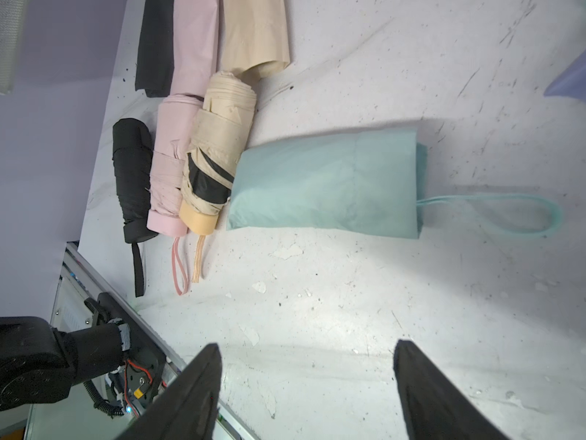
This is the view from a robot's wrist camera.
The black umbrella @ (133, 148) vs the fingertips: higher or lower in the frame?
higher
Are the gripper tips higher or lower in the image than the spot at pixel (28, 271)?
lower
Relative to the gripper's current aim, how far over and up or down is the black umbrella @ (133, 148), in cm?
25.0 to the left; 1.2 up
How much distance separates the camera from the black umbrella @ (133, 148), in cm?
35.2
